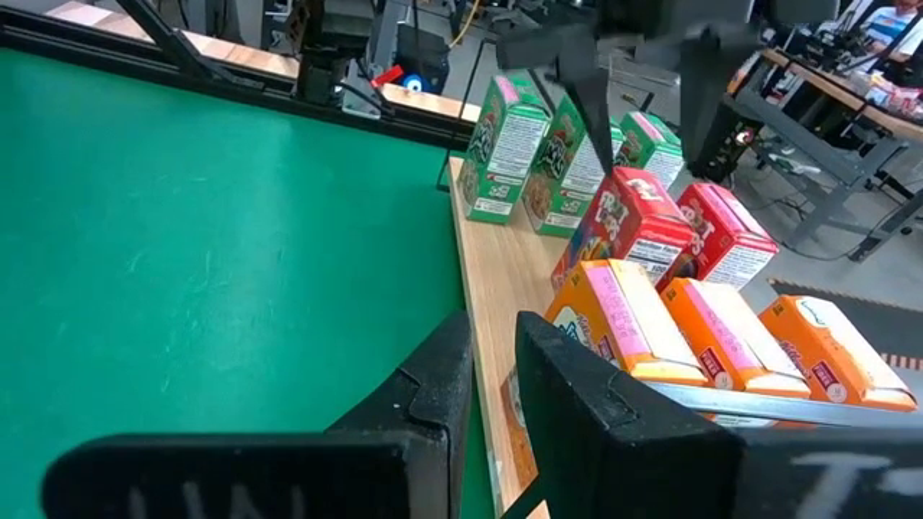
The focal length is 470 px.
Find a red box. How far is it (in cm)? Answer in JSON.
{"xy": [632, 228], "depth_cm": 31.9}
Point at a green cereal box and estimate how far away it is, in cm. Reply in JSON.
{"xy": [511, 127], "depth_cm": 39.4}
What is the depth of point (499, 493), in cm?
26.8
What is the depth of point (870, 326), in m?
2.292
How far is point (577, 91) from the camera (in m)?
0.282
